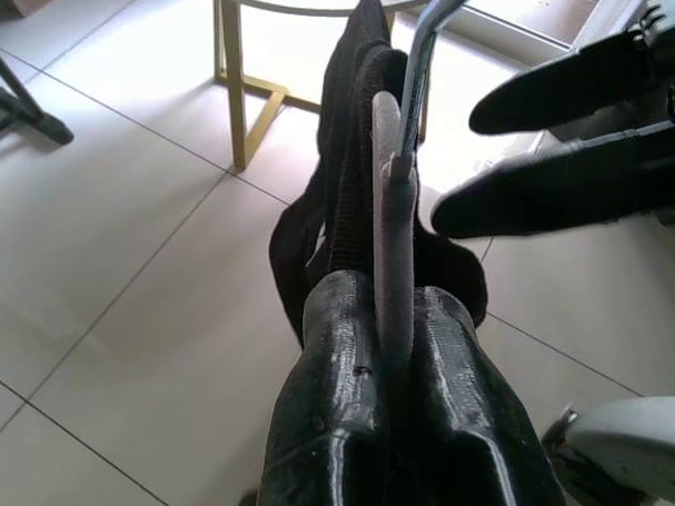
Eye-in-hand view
Question: I want to know how far the surface at 20,26 is from the camera. Give it in cm. Number only.
Answer: 111.5

Question: How far does the camera sit from the surface at 39,27 (cm)? Number only.
Answer: 111.4

Question: Of the surface at 103,227 and the surface at 534,218, which one is farther from the camera?
Answer: surface at 103,227

